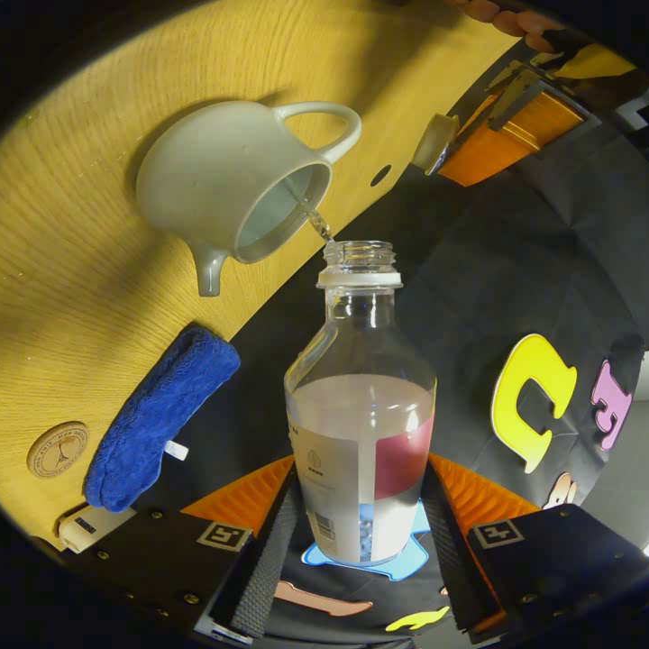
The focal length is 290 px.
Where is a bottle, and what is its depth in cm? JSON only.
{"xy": [359, 377], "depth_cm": 9.0}
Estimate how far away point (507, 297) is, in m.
0.57
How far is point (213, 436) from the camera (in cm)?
40.1
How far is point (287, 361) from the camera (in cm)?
45.8
